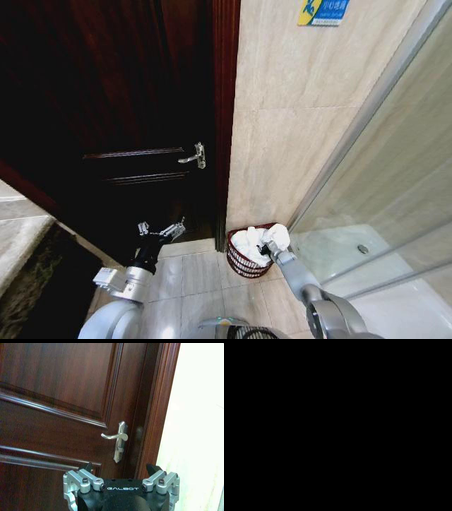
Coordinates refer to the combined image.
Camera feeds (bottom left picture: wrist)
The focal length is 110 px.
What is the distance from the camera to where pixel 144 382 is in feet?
1.701

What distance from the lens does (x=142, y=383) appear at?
1.759 ft

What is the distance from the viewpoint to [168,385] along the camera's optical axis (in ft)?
1.525

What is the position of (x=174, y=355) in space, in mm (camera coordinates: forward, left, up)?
(469, -255, 230)

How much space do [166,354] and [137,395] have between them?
0.567 feet

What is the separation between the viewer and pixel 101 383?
0.509m

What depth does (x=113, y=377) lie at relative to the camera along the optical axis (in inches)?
20.44

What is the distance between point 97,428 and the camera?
0.524m

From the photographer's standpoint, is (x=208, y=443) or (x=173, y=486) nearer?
(x=173, y=486)

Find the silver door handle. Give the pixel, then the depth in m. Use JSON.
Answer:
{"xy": [117, 438], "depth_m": 0.537}

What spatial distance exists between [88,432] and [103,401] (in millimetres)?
125

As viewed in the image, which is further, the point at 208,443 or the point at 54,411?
the point at 208,443

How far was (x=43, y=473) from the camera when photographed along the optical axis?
1.585 feet

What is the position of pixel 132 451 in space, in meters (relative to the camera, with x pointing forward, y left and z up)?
(0.527, -0.089, -0.079)

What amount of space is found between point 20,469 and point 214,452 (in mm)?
926

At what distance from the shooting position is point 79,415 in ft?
1.641

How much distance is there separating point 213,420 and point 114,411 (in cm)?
51.2
